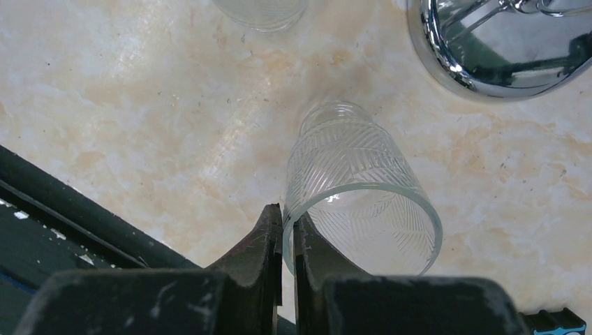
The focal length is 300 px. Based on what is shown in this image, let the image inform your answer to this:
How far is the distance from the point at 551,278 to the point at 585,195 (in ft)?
0.263

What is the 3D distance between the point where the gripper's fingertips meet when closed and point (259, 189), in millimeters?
101

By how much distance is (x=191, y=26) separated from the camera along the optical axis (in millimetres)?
217

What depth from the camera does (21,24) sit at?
0.216 meters

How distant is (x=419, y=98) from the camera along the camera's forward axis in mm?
230

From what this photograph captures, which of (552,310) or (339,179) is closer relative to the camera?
(339,179)

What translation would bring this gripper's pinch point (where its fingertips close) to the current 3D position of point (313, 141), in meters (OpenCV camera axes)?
(0.013, -0.035, 0.010)

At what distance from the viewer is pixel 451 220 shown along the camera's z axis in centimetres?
25.4

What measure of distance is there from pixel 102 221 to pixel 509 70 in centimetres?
33.7

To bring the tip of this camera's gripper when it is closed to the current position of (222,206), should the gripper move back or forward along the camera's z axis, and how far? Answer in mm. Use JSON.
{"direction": "forward", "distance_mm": 100}

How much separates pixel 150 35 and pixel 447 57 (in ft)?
0.701

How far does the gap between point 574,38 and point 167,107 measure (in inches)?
11.51

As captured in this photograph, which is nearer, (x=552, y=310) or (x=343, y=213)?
(x=343, y=213)

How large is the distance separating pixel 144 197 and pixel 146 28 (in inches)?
5.12

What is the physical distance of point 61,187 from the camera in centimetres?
24.6

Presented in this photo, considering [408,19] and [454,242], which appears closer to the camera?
[408,19]

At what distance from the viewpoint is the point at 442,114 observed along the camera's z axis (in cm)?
23.4

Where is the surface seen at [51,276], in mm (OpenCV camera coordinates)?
(-213, 93, 259)

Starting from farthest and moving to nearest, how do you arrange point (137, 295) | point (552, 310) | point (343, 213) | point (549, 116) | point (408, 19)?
point (552, 310), point (549, 116), point (408, 19), point (343, 213), point (137, 295)

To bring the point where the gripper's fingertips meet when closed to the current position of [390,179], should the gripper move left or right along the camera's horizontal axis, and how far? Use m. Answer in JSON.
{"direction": "right", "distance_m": 0.042}

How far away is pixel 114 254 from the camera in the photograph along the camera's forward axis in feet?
0.855

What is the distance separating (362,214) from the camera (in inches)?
6.39

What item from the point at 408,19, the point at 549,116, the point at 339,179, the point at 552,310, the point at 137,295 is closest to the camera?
the point at 137,295

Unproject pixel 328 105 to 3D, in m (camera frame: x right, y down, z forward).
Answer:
(0.025, -0.049, 0.231)

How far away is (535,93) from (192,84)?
0.828 ft

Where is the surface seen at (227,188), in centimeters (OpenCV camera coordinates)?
(-5.6, 1.5, 24.6)

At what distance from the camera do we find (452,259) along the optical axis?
0.263 meters
